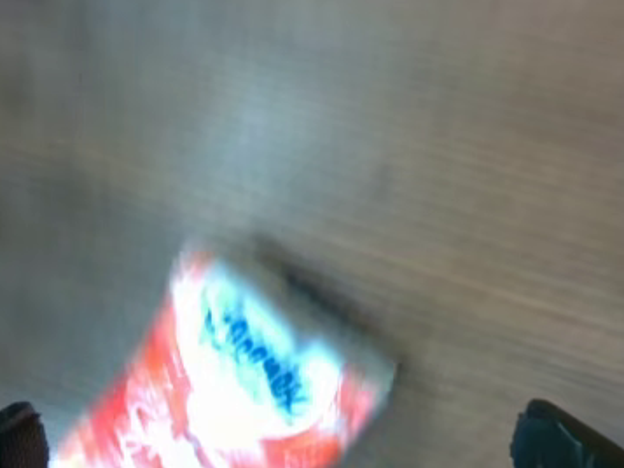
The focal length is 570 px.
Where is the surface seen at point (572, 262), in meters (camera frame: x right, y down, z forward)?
(0.060, 0.007, 0.135)

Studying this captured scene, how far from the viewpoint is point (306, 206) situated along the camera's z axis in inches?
5.77

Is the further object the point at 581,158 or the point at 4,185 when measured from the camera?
the point at 4,185

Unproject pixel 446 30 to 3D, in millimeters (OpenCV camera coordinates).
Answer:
(32, -49, 137)

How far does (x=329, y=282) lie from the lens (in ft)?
0.48

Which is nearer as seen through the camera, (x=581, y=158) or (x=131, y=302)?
(x=581, y=158)

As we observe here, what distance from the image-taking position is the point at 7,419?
3.23 inches

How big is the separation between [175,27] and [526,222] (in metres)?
0.10

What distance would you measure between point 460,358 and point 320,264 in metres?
0.04

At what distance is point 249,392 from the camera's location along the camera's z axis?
13.6cm

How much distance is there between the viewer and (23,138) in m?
0.16

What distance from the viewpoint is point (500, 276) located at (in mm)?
138

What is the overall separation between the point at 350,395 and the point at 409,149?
0.06 meters

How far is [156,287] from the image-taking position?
0.16m

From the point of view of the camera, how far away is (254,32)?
0.15m

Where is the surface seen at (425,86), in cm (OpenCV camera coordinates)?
(2.7, -3.6, 13.9)

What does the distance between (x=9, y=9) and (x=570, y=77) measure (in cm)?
15.3

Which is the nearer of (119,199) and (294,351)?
(294,351)

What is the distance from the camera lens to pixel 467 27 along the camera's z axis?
13.6 centimetres

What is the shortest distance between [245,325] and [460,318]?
0.172ft

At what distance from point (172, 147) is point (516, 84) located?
89mm
